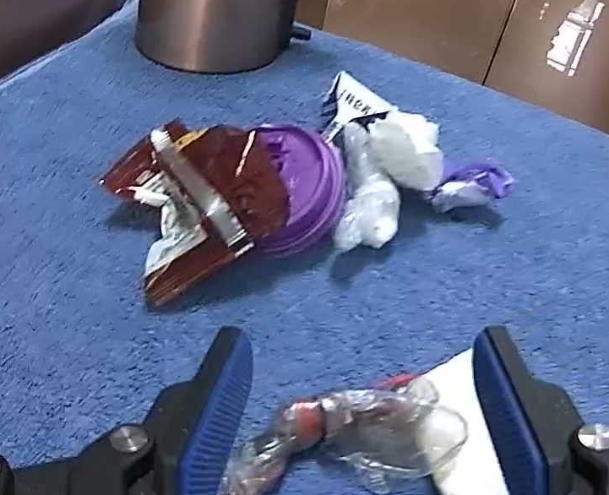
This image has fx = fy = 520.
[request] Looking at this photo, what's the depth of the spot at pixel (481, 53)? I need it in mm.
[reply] approx. 1155 mm
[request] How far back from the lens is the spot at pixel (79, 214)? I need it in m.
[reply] approx. 0.298 m
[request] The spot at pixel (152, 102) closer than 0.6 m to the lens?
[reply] yes
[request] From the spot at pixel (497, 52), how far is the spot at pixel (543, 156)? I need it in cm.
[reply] approx. 84.0 cm
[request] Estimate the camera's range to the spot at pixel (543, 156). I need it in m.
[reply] approx. 0.434 m
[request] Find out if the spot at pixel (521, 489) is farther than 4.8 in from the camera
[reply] no
